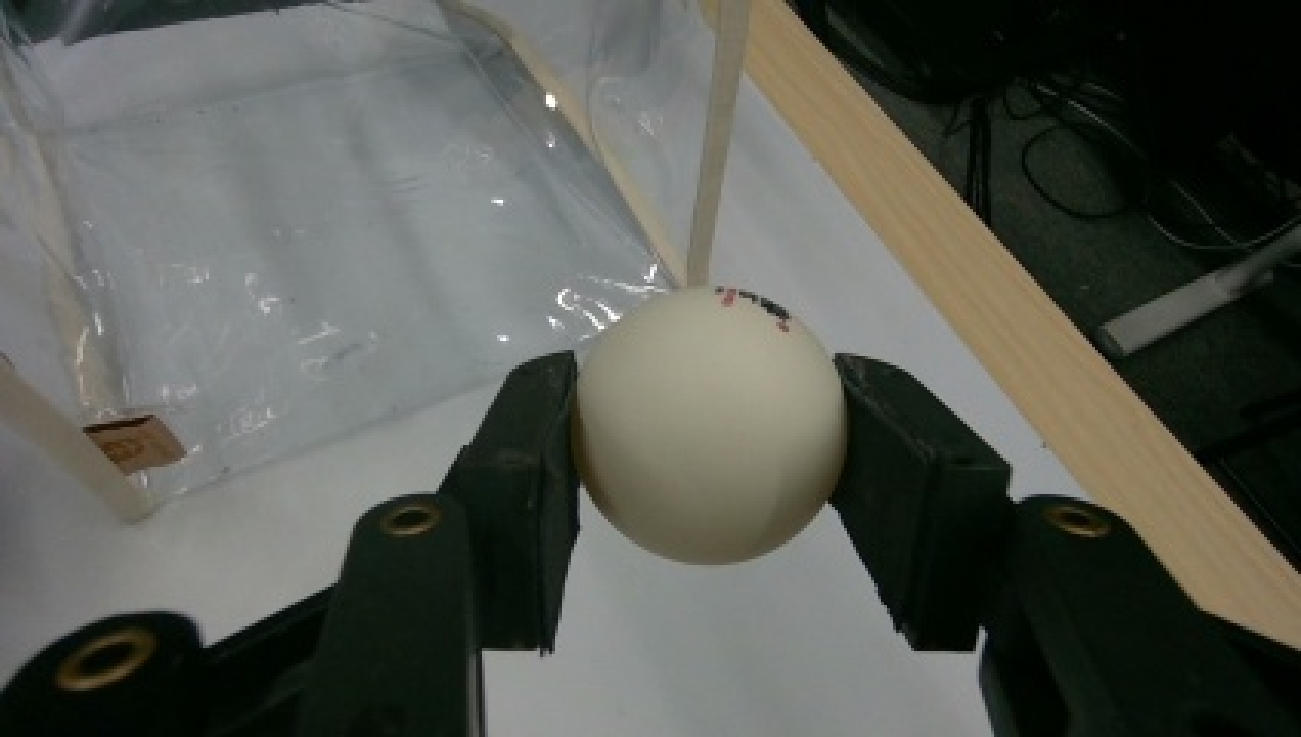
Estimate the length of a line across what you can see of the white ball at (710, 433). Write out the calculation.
True span ~ 3.6 cm
Edges: (710, 290), (710, 563)
Span in the image = 563 - 290 = 273 px
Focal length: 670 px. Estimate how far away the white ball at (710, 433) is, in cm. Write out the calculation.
Distance = focal length * true span / span in the image = 670 * 3.6 / 273 = 8.8 cm
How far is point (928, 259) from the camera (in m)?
0.397
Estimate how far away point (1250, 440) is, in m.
0.878
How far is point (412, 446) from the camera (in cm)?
27.0
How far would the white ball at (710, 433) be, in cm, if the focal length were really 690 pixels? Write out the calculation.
Distance = focal length * true span / span in the image = 690 * 3.6 / 273 = 9.1 cm
